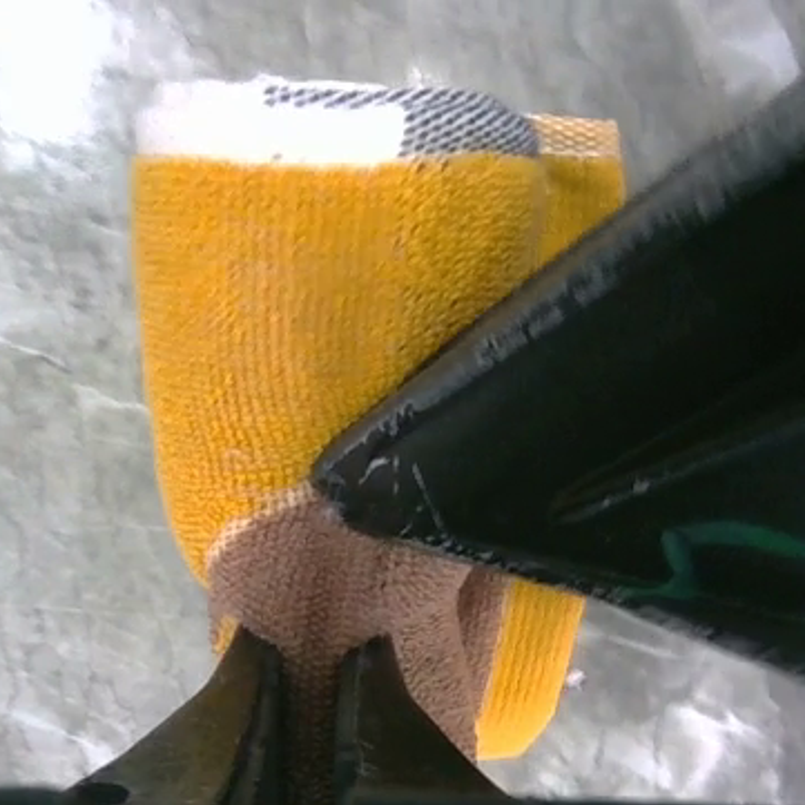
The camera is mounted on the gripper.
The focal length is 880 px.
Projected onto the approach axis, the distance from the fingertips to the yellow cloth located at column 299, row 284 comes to 8 mm.
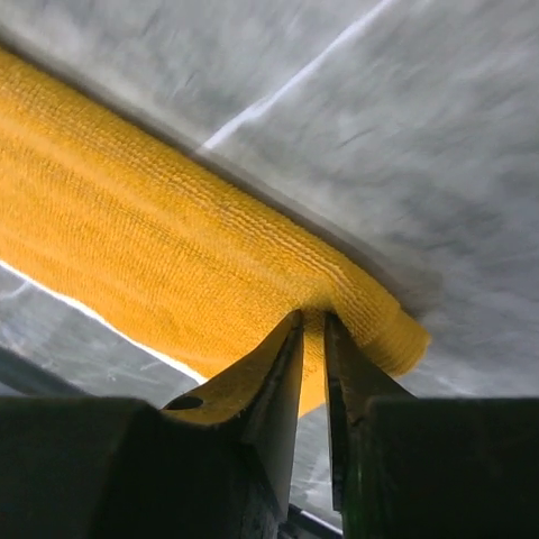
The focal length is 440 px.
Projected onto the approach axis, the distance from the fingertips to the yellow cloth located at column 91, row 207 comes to 26 mm.
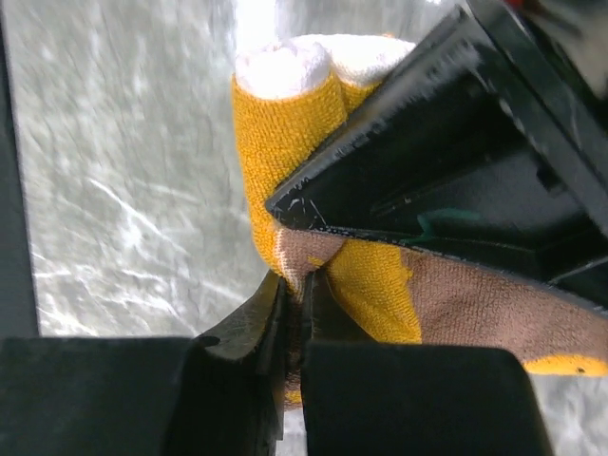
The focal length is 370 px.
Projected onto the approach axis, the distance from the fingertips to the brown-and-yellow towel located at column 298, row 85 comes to 12 mm.
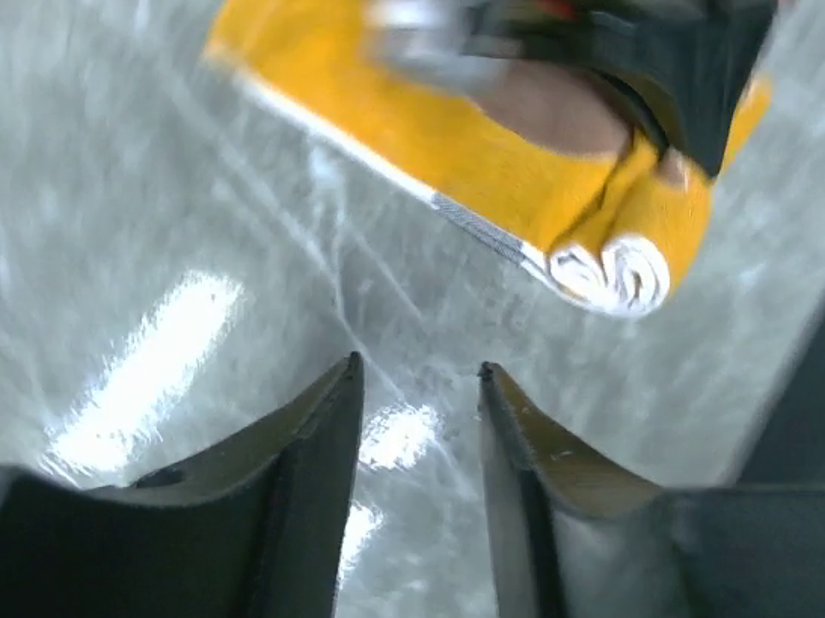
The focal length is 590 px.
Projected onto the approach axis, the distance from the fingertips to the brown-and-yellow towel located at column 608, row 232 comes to 113 mm.
